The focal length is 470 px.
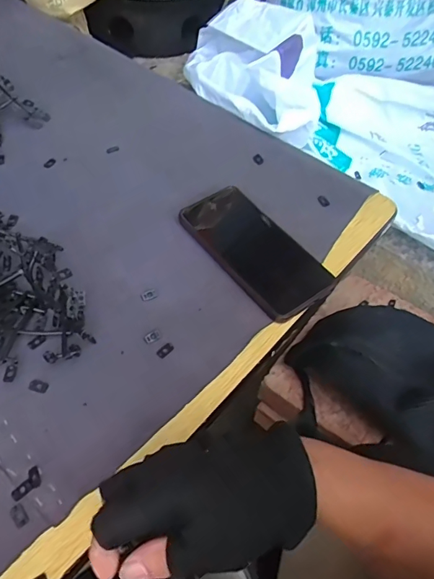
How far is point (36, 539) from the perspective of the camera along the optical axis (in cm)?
31.8

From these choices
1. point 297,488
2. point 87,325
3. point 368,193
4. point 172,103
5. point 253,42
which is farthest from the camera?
point 253,42

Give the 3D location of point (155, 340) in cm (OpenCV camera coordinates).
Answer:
(-5.4, 4.4, 40.9)

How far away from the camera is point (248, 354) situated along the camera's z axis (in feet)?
1.328

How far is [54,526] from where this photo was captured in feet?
1.058

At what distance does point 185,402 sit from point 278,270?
156 millimetres

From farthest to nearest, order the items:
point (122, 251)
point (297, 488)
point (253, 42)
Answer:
1. point (253, 42)
2. point (122, 251)
3. point (297, 488)

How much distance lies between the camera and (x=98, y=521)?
0.862ft

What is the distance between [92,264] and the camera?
1.494ft

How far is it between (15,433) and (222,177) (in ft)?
1.139

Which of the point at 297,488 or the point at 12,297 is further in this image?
the point at 12,297

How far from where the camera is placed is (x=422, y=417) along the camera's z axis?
0.457m

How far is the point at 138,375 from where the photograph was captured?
39.2 cm

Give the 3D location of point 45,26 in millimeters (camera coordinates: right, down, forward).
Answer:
(-267, -410, 724)

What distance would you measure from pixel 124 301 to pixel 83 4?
1.919 ft

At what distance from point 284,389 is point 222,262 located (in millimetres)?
187

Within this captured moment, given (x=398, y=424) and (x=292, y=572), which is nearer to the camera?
(x=292, y=572)

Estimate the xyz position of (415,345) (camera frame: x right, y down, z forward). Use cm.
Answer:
(21.1, 6.0, 49.5)

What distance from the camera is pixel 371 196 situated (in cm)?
51.2

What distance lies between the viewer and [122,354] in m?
0.400

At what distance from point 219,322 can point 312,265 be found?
0.111 meters

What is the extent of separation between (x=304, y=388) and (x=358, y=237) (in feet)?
0.595

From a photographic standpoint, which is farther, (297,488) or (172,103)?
(172,103)
